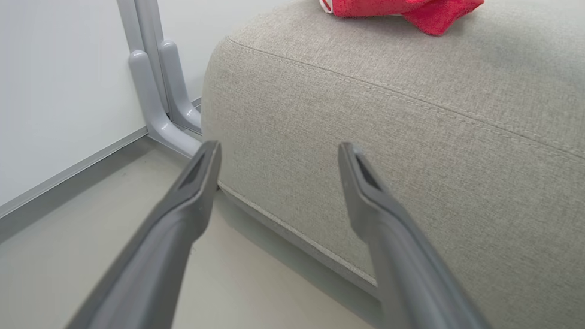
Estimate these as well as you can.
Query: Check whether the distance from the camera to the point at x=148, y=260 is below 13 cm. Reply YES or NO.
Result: YES
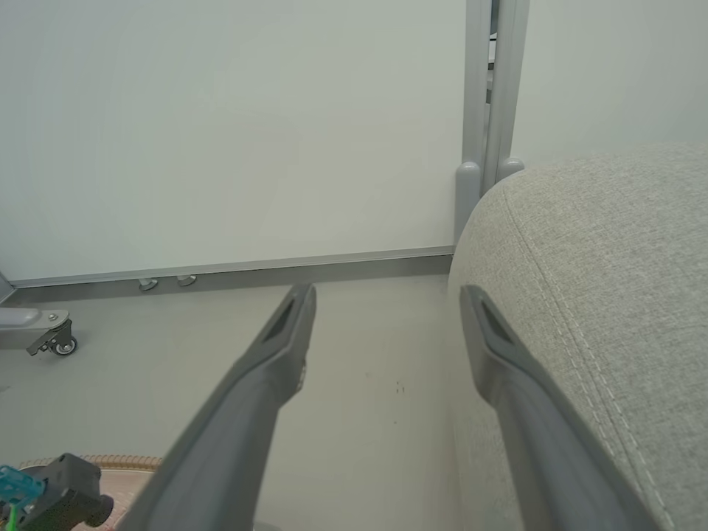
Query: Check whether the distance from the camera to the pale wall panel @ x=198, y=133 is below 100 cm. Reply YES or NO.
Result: YES
